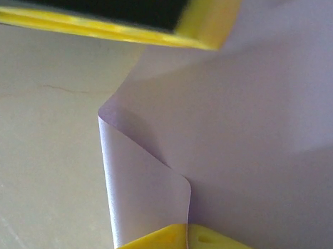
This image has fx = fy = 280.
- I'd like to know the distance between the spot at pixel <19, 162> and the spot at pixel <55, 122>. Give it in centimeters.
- Estimated: 2.6 cm.
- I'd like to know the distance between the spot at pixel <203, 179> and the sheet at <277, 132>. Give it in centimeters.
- Estimated: 3.0 cm.
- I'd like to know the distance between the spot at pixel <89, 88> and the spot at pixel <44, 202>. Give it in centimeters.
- Estimated: 5.3 cm.
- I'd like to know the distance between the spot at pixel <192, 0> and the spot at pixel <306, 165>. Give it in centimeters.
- Estimated: 6.3 cm.
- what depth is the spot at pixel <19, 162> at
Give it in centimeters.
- Roughly 13.2 cm from the viewpoint.
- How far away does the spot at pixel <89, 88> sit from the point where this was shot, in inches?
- About 4.9 in.
